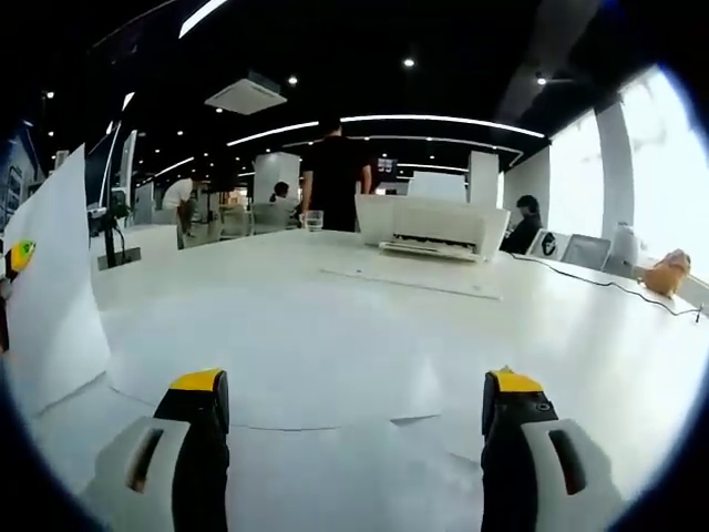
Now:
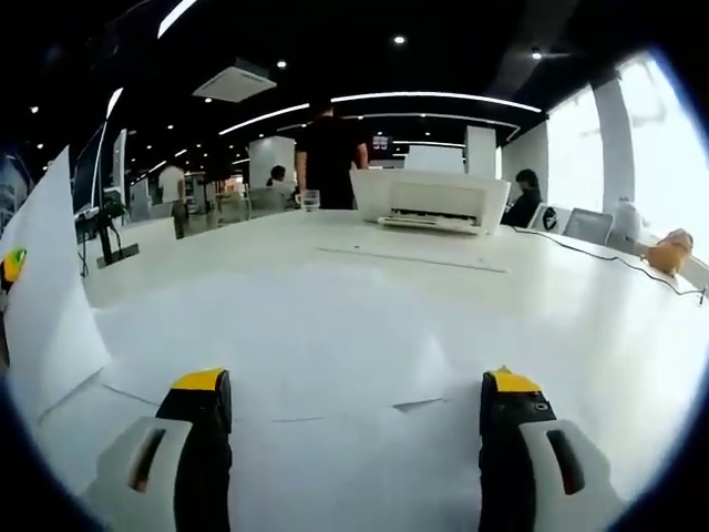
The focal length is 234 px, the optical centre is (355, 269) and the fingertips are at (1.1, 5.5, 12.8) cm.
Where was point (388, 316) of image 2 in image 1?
[386, 339]
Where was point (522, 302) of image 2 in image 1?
[516, 328]
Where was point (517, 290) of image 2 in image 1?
[513, 316]
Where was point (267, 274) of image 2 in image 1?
[271, 292]
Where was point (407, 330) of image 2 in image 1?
[404, 352]
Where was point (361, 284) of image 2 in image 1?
[361, 306]
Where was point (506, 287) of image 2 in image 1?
[502, 313]
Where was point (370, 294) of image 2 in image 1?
[370, 317]
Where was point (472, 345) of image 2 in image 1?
[467, 366]
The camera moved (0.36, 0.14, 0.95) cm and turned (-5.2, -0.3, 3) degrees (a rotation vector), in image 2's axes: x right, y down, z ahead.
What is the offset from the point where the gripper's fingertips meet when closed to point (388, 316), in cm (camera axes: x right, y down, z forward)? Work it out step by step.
In image 1: (386, 339)
Lens distortion: small
With the camera's turn undone = (386, 339) rotated by (5.2, 0.3, -3) degrees = (390, 315)
Shift in x = 390 - 388 = 2 px, too small to triangulate
Estimated depth ~ 18.2 cm
Right of the camera = (x - centre x) * depth / focal length = (388 - 355) * 18.2 / 234 = 2.6 cm
Down from the camera = (y - centre y) * depth / focal length = (316 - 269) * 18.2 / 234 = 3.7 cm
From the fingertips = (right, down, depth) - fingertips = (2.6, 3.7, 18.2) - (1.1, 5.5, 12.8) = (1.5, -1.8, 5.4) cm
Is that point where the fingertips would close? no
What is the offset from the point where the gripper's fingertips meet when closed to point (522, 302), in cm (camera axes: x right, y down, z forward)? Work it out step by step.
In image 1: (516, 328)
Lens distortion: too large to triangulate
Estimated depth ~ 19.4 cm
Right of the camera ~ 17.2 cm
Down from the camera ~ 3.4 cm
From the fingertips = (right, down, depth) - fingertips = (17.2, 3.4, 19.4) - (1.1, 5.5, 12.8) = (16.1, -2.1, 6.6) cm
Is that point where the fingertips would close? no
